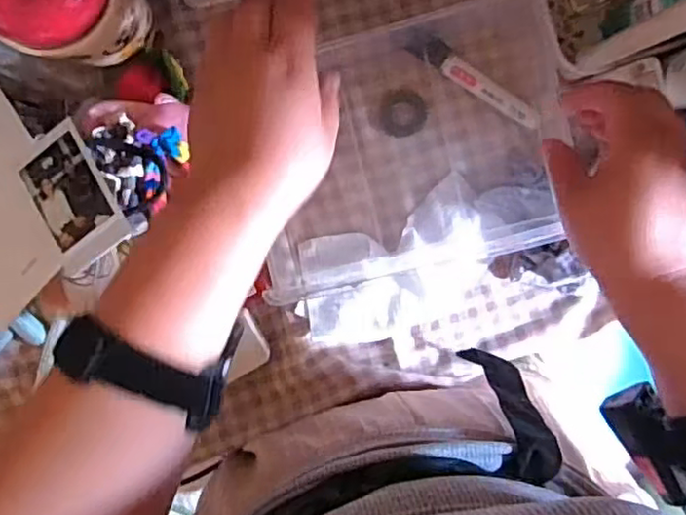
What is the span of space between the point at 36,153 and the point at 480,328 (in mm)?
344

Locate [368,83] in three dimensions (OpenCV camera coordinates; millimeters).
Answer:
(20, -134, 504)

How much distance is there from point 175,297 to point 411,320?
256mm

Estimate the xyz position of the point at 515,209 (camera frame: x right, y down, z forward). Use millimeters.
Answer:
(133, -37, 506)

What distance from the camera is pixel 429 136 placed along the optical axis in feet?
1.68

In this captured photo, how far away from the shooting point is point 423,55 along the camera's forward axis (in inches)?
19.78

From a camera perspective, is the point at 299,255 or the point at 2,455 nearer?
the point at 2,455

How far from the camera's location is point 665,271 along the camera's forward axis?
353 millimetres

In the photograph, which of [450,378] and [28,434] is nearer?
[28,434]

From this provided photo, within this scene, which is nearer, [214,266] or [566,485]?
[214,266]

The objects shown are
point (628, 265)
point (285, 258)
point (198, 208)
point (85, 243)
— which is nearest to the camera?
point (198, 208)

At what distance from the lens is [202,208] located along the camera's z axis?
32.5cm

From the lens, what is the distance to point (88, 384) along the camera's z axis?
28.9 cm

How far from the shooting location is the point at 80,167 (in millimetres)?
401

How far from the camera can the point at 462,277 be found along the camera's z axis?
20.15 inches

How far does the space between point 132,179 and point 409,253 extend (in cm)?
20.8

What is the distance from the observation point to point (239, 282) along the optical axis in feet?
1.08

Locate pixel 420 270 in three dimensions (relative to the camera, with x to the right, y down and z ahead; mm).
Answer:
(60, 10, 506)

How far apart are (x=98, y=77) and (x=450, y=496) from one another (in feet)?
1.24

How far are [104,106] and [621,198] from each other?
336mm

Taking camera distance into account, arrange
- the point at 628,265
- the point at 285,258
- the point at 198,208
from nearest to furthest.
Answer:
1. the point at 198,208
2. the point at 628,265
3. the point at 285,258

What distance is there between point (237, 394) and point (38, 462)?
9.98 inches

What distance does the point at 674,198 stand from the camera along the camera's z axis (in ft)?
1.20
